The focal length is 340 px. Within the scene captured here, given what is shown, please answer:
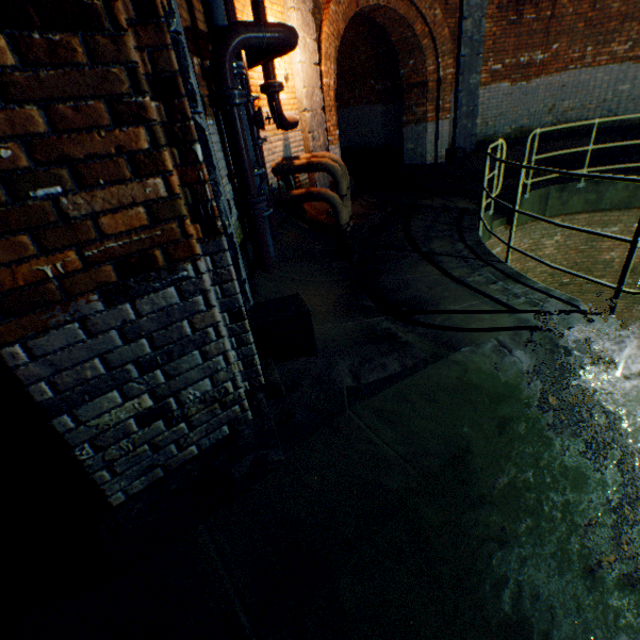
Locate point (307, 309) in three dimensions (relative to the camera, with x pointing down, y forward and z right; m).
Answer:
(-0.08, 2.63, -0.10)

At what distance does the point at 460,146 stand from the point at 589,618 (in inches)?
431

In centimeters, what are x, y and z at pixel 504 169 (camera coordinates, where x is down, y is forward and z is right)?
(-414, 931, 509)

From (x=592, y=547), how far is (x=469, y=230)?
493cm

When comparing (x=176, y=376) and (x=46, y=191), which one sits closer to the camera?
(x=46, y=191)

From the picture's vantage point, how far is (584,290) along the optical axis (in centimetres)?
930

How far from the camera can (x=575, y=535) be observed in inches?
75.4

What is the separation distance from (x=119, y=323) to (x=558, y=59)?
12886 mm

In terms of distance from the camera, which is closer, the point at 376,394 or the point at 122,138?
the point at 122,138

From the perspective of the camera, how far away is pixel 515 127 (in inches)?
397

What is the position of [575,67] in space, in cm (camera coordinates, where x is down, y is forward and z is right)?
(-696, 925, 706)

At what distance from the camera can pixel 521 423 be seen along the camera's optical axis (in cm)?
259

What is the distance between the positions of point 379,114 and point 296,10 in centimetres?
630

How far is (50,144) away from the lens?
1182 mm

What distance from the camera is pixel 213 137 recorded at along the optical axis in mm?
3823

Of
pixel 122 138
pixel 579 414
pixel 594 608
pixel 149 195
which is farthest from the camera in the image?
pixel 579 414

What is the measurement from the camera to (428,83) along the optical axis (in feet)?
29.8

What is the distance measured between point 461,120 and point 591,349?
9033 millimetres

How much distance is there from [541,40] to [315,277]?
33.7 feet

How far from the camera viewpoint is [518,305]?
362cm

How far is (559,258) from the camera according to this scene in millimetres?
8858

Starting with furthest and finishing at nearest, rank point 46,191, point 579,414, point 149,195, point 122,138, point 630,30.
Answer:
point 630,30 > point 579,414 > point 149,195 > point 122,138 > point 46,191

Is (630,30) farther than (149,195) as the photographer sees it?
Yes
